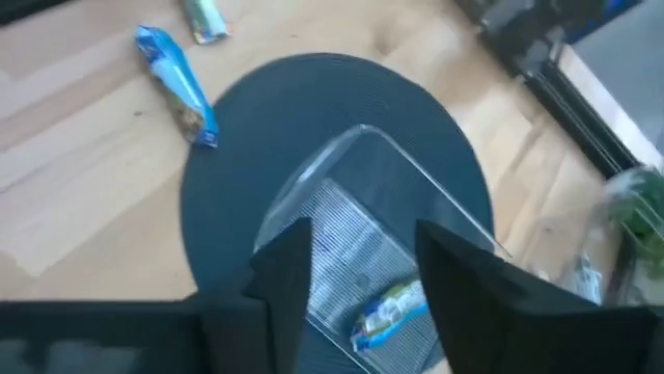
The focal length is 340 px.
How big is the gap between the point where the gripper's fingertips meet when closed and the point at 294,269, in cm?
3.3

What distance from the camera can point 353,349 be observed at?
0.33 metres

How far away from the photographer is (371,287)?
35.6 cm

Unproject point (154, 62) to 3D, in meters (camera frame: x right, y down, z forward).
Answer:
(-0.163, -0.113, 0.307)

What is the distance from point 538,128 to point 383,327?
43.7 cm

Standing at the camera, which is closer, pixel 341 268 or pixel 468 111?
pixel 341 268

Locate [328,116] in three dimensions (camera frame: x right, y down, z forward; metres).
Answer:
(-0.004, -0.081, 0.392)

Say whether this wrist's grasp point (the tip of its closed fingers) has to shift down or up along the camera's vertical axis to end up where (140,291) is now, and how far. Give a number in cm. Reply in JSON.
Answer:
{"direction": "down", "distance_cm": 6.9}

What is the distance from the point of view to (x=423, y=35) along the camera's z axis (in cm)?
49.7

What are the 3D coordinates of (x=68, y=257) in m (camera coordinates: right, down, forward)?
(-0.209, 0.056, 0.264)

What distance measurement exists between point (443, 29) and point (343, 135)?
0.28 m

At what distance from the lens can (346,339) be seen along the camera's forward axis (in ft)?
1.09

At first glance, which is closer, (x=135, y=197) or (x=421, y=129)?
(x=135, y=197)

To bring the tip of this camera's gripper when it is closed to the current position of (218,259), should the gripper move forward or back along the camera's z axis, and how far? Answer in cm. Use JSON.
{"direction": "forward", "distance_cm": 19.7}

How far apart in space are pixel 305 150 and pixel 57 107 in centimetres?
22.6

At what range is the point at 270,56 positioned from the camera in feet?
1.26

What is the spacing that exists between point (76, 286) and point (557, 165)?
642 mm

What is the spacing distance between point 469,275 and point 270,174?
0.962 feet

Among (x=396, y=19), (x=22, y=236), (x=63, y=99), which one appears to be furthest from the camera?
(x=396, y=19)

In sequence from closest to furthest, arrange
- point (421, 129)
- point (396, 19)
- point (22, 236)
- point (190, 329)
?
point (190, 329)
point (22, 236)
point (421, 129)
point (396, 19)

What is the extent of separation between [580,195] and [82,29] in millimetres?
700

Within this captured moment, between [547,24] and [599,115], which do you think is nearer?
[547,24]

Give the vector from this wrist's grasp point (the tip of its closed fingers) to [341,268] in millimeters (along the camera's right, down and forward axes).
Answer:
(0, 67, 240)

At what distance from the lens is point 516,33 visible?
522mm

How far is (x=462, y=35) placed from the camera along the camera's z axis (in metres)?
0.53

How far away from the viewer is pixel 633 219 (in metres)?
0.48

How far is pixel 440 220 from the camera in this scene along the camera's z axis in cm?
41.7
